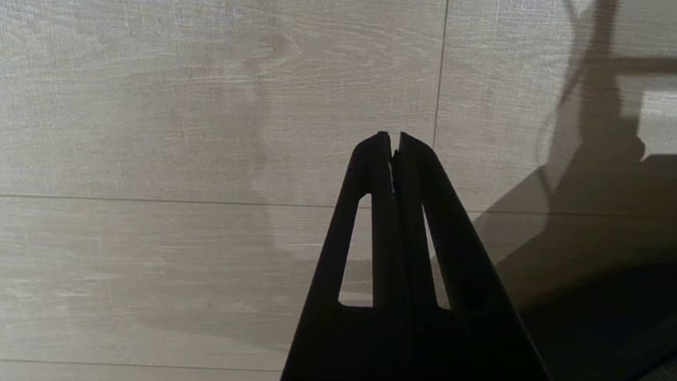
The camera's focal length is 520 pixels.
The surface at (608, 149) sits 44 cm from the camera.
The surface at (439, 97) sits 43 cm from the camera.
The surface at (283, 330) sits 53 cm from the camera.
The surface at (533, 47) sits 41 cm from the camera.
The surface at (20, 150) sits 46 cm from the camera.
